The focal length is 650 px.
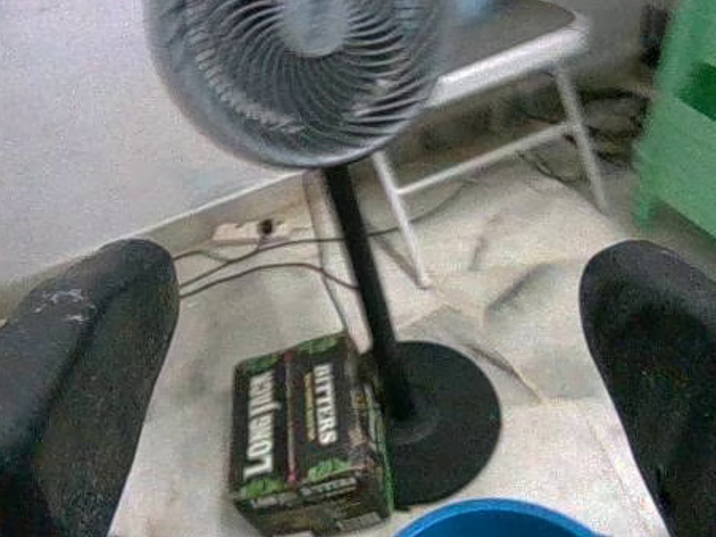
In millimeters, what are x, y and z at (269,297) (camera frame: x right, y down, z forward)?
(-173, 58, 1252)

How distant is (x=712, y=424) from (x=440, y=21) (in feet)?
1.745

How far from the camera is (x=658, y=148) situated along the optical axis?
1.105 meters

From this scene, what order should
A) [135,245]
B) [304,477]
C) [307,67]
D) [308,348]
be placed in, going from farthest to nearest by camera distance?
1. [308,348]
2. [304,477]
3. [307,67]
4. [135,245]

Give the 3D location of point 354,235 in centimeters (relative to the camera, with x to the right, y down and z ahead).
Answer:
(-0.4, -3.9, 77.6)

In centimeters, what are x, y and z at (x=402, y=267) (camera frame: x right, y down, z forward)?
(8.4, -0.1, 124.2)

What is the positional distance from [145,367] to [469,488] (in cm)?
89.0

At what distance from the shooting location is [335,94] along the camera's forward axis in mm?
551

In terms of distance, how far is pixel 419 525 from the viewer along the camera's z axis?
64.1cm

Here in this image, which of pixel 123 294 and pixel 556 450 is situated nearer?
pixel 123 294

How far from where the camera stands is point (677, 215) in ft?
3.841

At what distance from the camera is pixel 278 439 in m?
0.860

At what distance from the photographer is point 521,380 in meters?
1.016

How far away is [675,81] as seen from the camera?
101.6 centimetres

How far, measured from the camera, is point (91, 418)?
0.070 meters

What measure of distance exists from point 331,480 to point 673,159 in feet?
2.494

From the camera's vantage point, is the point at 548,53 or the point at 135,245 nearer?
the point at 135,245

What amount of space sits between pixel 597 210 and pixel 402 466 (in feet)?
2.098

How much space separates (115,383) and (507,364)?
1.012 metres

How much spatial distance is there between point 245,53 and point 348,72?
89 mm

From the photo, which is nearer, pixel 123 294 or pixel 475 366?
pixel 123 294

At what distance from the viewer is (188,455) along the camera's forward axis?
1.029 m

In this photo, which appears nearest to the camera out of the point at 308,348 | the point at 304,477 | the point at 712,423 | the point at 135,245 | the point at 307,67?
the point at 712,423
